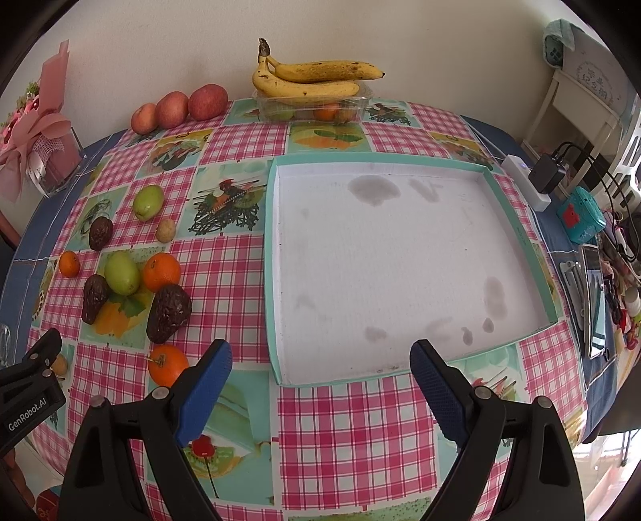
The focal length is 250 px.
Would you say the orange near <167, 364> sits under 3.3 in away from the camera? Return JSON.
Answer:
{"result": false}
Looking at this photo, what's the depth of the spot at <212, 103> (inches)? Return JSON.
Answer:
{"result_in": 13.1}
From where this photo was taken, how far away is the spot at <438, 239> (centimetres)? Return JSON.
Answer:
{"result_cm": 23.7}
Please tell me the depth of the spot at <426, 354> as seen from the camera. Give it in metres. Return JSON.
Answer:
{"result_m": 0.090}
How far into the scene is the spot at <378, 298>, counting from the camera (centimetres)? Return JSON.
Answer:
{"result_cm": 20.7}
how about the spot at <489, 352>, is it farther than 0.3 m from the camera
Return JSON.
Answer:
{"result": false}
